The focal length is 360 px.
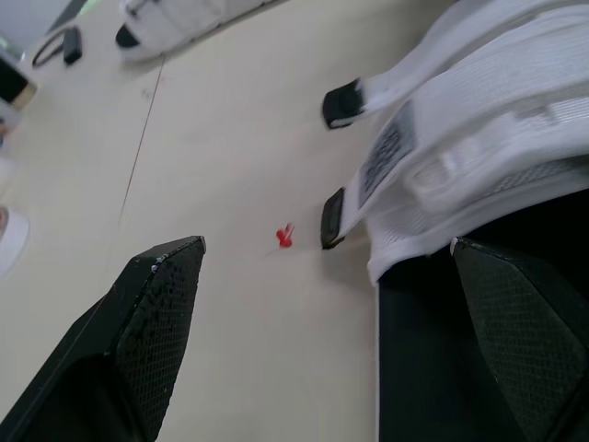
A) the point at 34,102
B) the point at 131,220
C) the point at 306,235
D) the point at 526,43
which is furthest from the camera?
the point at 34,102

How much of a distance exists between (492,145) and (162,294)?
84 millimetres

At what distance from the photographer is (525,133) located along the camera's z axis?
83 millimetres

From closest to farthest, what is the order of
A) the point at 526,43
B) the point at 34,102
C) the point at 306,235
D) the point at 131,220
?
the point at 526,43
the point at 306,235
the point at 131,220
the point at 34,102

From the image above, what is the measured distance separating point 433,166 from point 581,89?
3.6 cm

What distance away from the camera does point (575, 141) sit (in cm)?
7.8

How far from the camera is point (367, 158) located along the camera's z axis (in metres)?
0.138

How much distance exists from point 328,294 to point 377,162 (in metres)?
0.066

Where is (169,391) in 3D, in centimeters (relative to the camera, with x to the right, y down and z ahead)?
(-2.6, 3.5, 7.4)

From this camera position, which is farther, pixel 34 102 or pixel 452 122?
pixel 34 102

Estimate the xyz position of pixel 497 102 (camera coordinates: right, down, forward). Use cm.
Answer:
(4.9, -2.9, 8.7)

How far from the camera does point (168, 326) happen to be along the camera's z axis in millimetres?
73

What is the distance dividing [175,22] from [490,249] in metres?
0.355

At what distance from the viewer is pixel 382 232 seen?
12.6 cm

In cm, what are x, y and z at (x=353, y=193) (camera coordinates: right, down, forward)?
(2.3, -1.1, 14.2)

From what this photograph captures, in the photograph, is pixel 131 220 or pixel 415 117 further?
pixel 131 220

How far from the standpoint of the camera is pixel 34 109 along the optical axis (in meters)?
0.467

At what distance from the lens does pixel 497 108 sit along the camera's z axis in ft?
0.286

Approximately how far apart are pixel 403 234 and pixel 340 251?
5.3cm

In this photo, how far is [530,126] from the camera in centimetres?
8.3

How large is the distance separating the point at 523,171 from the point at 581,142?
1.3cm

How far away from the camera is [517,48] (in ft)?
0.303

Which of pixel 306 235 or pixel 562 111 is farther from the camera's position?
pixel 306 235
